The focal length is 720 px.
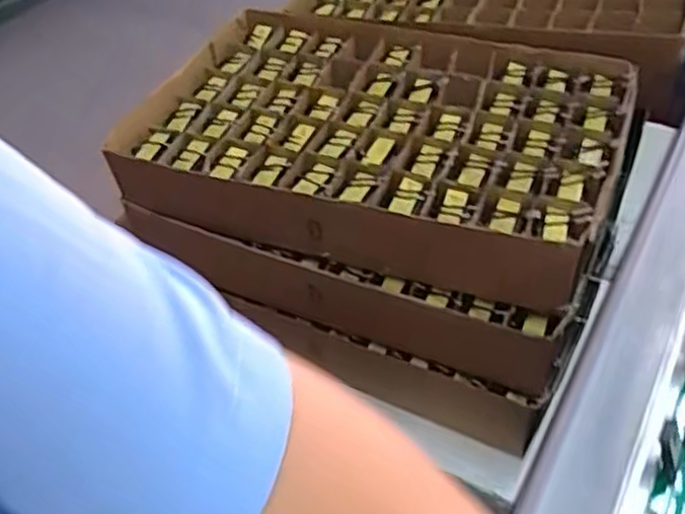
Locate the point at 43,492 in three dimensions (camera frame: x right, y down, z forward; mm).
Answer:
(-72, 57, 174)

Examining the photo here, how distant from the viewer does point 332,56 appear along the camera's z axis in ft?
2.287

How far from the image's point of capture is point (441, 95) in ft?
2.118

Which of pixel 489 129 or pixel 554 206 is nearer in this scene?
pixel 554 206

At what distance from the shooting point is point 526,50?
0.668 metres

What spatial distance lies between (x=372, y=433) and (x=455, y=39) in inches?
21.87

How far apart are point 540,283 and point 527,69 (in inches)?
9.28

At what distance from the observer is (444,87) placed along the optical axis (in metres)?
0.644

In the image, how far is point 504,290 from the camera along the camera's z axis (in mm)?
530

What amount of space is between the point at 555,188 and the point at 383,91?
19.3 centimetres

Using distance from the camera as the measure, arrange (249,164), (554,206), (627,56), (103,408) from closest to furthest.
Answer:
(103,408)
(554,206)
(249,164)
(627,56)

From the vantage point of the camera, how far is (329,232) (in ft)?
1.845

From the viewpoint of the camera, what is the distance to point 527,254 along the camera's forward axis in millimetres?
491

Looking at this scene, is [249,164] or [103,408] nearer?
[103,408]

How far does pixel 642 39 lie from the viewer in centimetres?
63.5

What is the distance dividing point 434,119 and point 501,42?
128mm

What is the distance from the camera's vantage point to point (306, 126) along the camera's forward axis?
2.051ft

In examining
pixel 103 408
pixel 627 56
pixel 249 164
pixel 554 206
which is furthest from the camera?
pixel 627 56

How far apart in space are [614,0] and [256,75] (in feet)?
1.211

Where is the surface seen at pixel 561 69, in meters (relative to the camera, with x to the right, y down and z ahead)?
(0.201, -0.171, 0.656)

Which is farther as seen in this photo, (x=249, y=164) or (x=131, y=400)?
(x=249, y=164)

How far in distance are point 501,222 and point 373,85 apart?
212mm

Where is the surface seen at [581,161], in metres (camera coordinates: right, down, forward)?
(0.182, -0.073, 0.547)
